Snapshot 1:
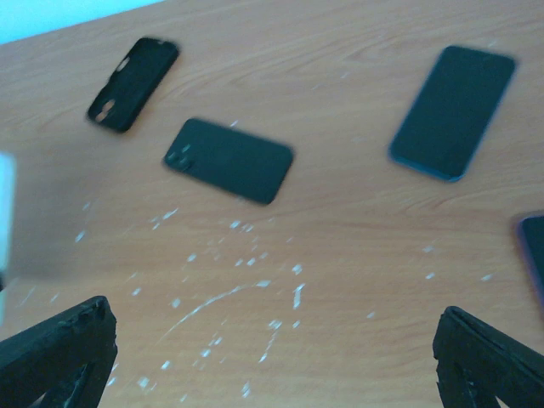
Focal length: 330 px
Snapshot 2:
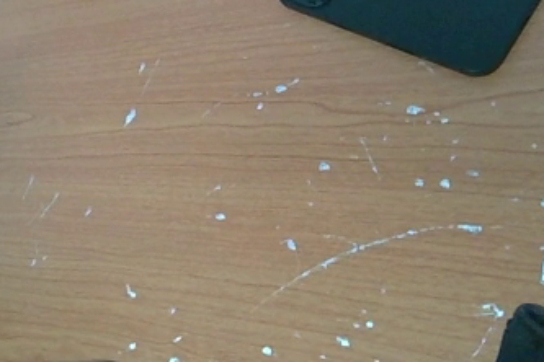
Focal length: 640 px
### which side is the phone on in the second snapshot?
right

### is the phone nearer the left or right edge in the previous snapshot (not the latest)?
right

